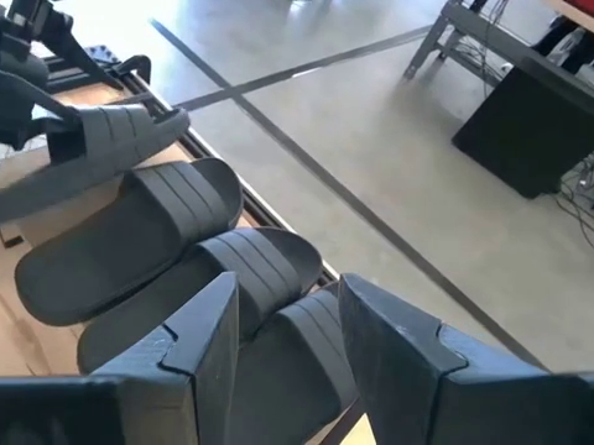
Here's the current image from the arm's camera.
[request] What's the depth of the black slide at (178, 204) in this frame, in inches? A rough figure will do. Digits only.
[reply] 15
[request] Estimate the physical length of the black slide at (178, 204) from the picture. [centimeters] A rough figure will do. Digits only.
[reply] 24
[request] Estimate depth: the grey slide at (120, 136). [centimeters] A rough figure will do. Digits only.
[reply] 36
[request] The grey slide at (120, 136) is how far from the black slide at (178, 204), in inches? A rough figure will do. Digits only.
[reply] 3
